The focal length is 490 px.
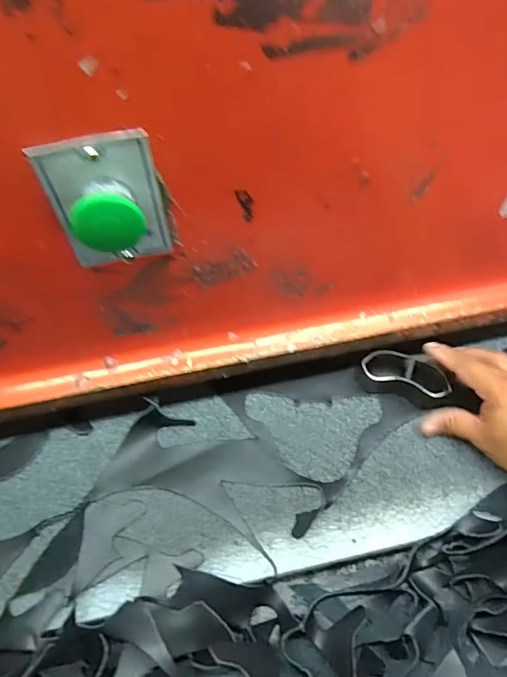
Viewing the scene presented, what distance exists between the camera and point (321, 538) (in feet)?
1.37

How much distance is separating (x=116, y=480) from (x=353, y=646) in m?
0.24

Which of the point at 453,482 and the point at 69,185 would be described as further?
the point at 453,482

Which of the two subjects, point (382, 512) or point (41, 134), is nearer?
point (41, 134)

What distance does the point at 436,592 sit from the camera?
41.7 cm

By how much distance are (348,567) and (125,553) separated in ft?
0.64

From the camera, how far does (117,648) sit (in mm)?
386

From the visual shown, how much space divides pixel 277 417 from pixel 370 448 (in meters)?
0.09

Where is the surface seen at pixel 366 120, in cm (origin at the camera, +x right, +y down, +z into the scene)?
(6.4, -12.4, 28.0)

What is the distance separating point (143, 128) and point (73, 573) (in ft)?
1.14

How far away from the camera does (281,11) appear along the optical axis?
219 mm

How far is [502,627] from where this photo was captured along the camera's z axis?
0.39 meters

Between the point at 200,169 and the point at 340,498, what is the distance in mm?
302

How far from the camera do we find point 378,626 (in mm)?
399

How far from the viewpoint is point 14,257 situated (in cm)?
30.9

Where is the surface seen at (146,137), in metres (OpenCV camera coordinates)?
(-0.056, -0.105, 0.257)

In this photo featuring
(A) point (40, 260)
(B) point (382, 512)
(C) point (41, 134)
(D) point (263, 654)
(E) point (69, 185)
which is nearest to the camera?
(C) point (41, 134)

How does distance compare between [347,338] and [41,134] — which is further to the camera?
[347,338]

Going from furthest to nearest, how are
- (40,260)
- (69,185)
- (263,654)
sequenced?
(263,654), (40,260), (69,185)

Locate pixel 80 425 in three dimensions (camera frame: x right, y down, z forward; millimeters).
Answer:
(-166, 83, 472)

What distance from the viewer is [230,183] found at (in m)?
0.30

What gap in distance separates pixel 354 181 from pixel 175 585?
33.7 cm

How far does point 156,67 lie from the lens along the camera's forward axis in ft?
0.75
